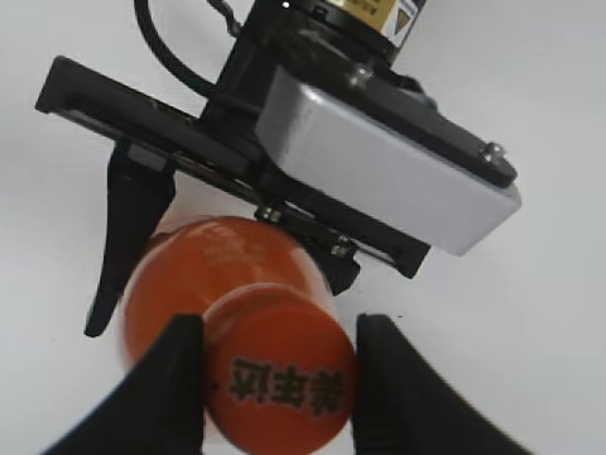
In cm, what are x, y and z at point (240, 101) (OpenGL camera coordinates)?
(-2.0, 4.0, -19.8)

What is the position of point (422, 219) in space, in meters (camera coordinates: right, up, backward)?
(0.031, 0.002, -0.160)

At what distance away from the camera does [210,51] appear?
1.121ft

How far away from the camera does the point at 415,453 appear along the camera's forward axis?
75 millimetres

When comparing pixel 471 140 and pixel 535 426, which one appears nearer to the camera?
pixel 471 140

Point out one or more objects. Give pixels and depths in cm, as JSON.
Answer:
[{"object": "orange cap", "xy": [283, 388], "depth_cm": 10.9}]

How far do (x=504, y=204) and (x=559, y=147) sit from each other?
273 millimetres

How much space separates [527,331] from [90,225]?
28.0cm

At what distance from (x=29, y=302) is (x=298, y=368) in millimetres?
262

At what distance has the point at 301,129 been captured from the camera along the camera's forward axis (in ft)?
0.475

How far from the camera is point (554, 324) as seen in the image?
0.414 metres

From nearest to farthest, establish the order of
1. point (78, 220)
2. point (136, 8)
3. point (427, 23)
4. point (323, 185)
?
point (323, 185), point (136, 8), point (78, 220), point (427, 23)

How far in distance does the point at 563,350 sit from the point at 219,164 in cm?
30.7

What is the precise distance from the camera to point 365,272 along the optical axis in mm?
377

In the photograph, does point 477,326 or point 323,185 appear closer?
point 323,185

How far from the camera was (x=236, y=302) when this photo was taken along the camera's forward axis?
11.6cm

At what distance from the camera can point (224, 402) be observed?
0.108 metres

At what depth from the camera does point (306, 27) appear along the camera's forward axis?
0.198 metres
